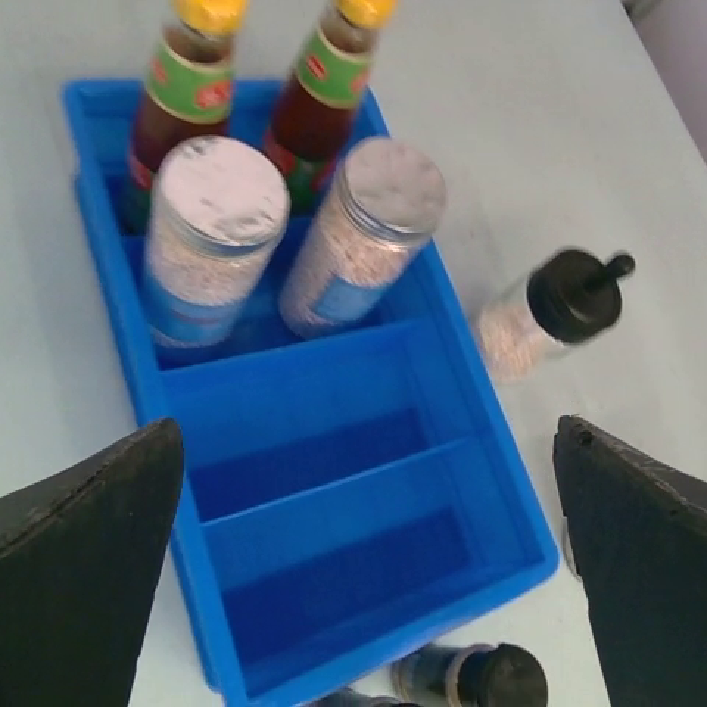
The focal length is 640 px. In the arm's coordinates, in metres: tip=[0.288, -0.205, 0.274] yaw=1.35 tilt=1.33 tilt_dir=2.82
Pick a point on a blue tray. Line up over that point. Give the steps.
Blue tray: at (360, 533)
Where the gripper would land: (198, 558)
Gap right in the image ~ 0.099 m
Gap up in the image ~ 0.019 m
Image right, in the arm's axes = (cos(yaw), sin(yaw)) = (cos(1.35), sin(1.35)) = (0.219, 0.976)
Image up, in the arm's axes = (-sin(yaw), cos(yaw)) = (-0.976, 0.219)
Move = gap right * image right + gap up * image up = 0.099 * (0.219, 0.976) + 0.019 * (-0.976, 0.219) = (0.003, 0.101) m
New position = tip + move = (0.288, -0.205) + (0.003, 0.101) = (0.291, -0.104) m
Length of the move = sqrt(0.003**2 + 0.101**2) = 0.101 m
Already lined up (within 0.02 m)? 0.101 >= 0.02, so no
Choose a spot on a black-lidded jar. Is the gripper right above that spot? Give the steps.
Black-lidded jar: at (477, 676)
Where the gripper would land: (198, 558)
Gap right in the image ~ 0.127 m
Gap up in the image ~ -0.061 m
Image right, in the arm's axes = (cos(yaw), sin(yaw)) = (cos(1.35), sin(1.35)) = (0.219, 0.976)
Image up, in the arm's axes = (-sin(yaw), cos(yaw)) = (-0.976, 0.219)
Move = gap right * image right + gap up * image up = 0.127 * (0.219, 0.976) + (-0.061) * (-0.976, 0.219) = (0.087, 0.111) m
New position = tip + move = (0.288, -0.205) + (0.087, 0.111) = (0.375, -0.094) m
Length of the move = sqrt(0.087**2 + 0.111**2) = 0.141 m
Lined up (within 0.02 m)? 0.141 >= 0.02, so no
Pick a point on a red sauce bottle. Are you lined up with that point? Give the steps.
Red sauce bottle: at (317, 106)
Where the gripper would land: (198, 558)
Gap right in the image ~ 0.020 m
Gap up in the image ~ 0.231 m
Image right, in the arm's axes = (cos(yaw), sin(yaw)) = (cos(1.35), sin(1.35)) = (0.219, 0.976)
Image up, in the arm's axes = (-sin(yaw), cos(yaw)) = (-0.976, 0.219)
Move = gap right * image right + gap up * image up = 0.020 * (0.219, 0.976) + 0.231 * (-0.976, 0.219) = (-0.221, 0.070) m
New position = tip + move = (0.288, -0.205) + (-0.221, 0.070) = (0.067, -0.135) m
Length of the move = sqrt((-0.221)**2 + 0.070**2) = 0.232 m
Lined up (within 0.02 m)? 0.232 >= 0.02, so no
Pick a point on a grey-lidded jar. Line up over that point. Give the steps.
Grey-lidded jar: at (377, 220)
Where the gripper would land: (198, 558)
Gap right in the image ~ 0.046 m
Gap up in the image ~ 0.145 m
Image right, in the arm's axes = (cos(yaw), sin(yaw)) = (cos(1.35), sin(1.35)) = (0.219, 0.976)
Image up, in the arm's axes = (-sin(yaw), cos(yaw)) = (-0.976, 0.219)
Move = gap right * image right + gap up * image up = 0.046 * (0.219, 0.976) + 0.145 * (-0.976, 0.219) = (-0.131, 0.077) m
New position = tip + move = (0.288, -0.205) + (-0.131, 0.077) = (0.157, -0.128) m
Length of the move = sqrt((-0.131)**2 + 0.077**2) = 0.152 m
Already lined up (within 0.02 m)? 0.152 >= 0.02, so no
